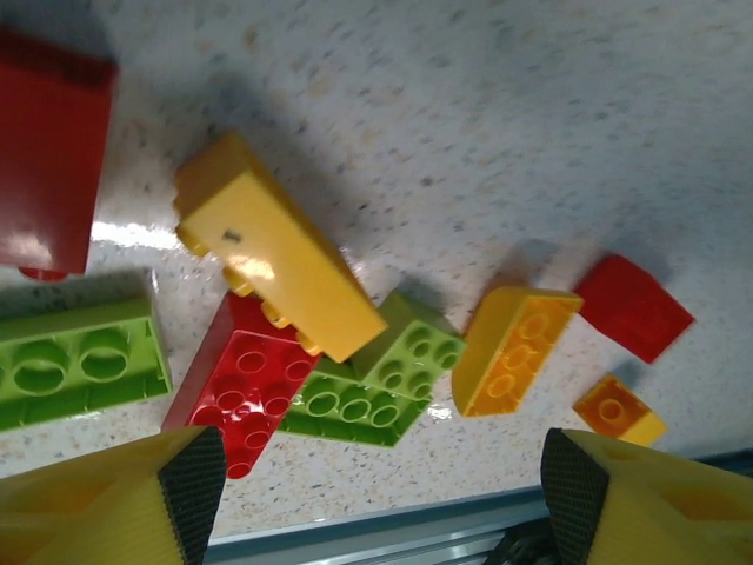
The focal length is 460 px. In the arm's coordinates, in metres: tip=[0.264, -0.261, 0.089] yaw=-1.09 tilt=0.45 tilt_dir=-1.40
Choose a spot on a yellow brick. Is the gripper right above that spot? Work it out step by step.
Yellow brick: pixel (284, 264)
Going straight down, the gripper lands at: (317, 323)
Gap right in the picture ≈ -0.007 m
Gap up in the picture ≈ 0.022 m
Picture right, in the arm's axes = (cos(yaw), sin(yaw)) = (cos(-1.09), sin(-1.09)) = (0.462, -0.887)
Picture up, in the arm's axes = (-sin(yaw), cos(yaw)) = (0.887, 0.462)
Move = gap right × picture right + gap up × picture up = -0.007 × (0.462, -0.887) + 0.022 × (0.887, 0.462) = (0.016, 0.016) m
Target = tip + move = (0.264, -0.261) + (0.016, 0.016) = (0.280, -0.245) m
Length of the move = √(0.016² + 0.016²) = 0.023 m
Lined up (within 0.02 m)? 0.023 ≥ 0.02, so no
